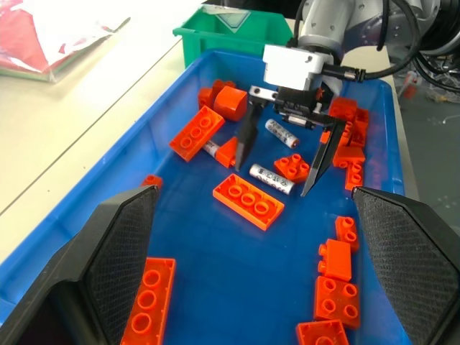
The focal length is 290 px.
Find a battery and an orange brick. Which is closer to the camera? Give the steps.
Battery: pixel (267, 176), depth: about 27.0 cm
Orange brick: pixel (336, 296), depth: about 20.1 cm
Comparison: 20.1 < 27.0
Answer: orange brick
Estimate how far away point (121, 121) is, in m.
0.34
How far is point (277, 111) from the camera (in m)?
0.27
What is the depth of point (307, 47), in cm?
25.1
